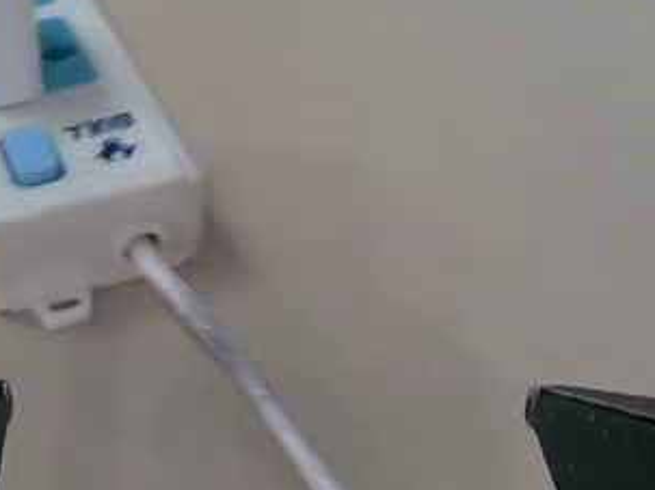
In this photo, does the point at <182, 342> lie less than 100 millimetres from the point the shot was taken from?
No
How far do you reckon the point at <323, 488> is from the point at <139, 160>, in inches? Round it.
4 inches
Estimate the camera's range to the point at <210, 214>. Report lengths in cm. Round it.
25 centimetres
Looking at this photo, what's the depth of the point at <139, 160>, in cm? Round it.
21 centimetres
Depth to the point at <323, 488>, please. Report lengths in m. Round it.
0.19 metres
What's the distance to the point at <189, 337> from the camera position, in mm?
224 millimetres
